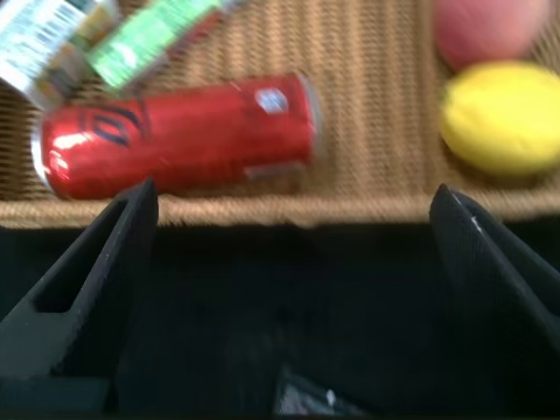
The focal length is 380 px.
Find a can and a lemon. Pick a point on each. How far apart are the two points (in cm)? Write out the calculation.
Can: pixel (175, 133), depth: about 21.1 cm
Lemon: pixel (511, 117), depth: about 21.8 cm
Gap in the image plane: about 19.3 cm
Depth gap = 21.8 - 21.1 = 0.7 cm
Straight-line distance = sqrt(gap in the image plane^2 + depth gap^2) = sqrt(19.3^2 + 0.7^2) = 19.3 cm
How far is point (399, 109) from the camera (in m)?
0.271
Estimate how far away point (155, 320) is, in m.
0.245
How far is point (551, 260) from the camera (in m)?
0.268
